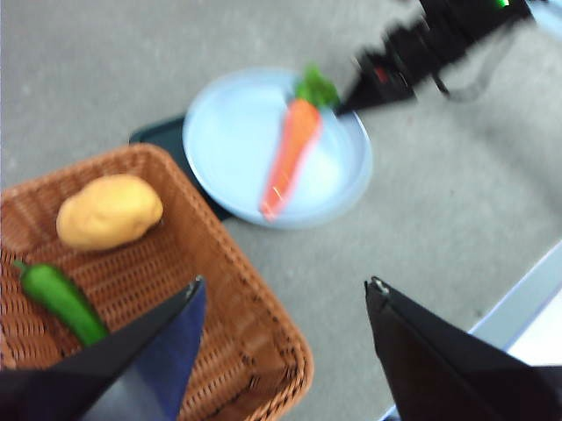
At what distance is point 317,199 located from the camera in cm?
47.6

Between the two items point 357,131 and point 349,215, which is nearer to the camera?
point 349,215

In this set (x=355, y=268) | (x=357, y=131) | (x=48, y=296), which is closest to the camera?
(x=48, y=296)

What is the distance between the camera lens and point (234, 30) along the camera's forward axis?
2.159 feet

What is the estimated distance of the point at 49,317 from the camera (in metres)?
0.352

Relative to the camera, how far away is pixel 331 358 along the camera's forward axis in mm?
387

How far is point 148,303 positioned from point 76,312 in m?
0.061

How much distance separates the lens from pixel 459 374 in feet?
0.255

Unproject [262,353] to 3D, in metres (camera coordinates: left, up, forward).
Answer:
(0.023, -0.126, 0.353)

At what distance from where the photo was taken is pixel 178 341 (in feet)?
0.343

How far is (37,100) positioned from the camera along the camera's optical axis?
0.512 meters

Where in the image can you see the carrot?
(291,158)

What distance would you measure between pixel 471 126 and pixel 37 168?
589mm

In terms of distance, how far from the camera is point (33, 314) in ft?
1.112

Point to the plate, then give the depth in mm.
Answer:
(229, 132), 521 mm

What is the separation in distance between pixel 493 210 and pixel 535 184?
0.309ft

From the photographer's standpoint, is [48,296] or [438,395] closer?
[438,395]

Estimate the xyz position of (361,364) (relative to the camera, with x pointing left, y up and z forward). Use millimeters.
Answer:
(-71, -149, 388)

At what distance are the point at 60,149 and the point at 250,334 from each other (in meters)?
0.321
